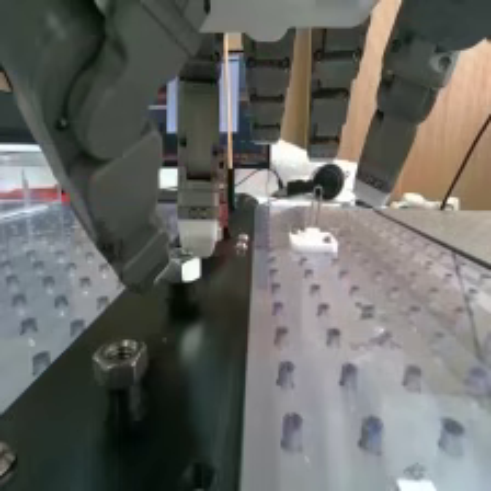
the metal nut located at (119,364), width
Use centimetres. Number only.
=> 1.3
